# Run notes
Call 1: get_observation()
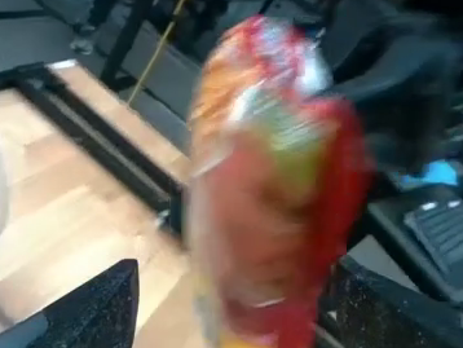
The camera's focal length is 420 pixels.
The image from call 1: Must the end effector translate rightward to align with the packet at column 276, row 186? Yep.
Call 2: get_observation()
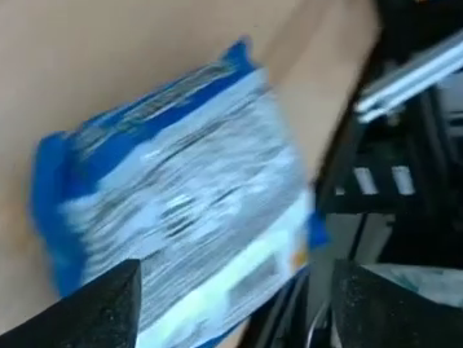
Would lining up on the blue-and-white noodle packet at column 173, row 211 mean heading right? Nope.
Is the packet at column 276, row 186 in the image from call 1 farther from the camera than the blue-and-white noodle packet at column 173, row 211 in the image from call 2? Nope.
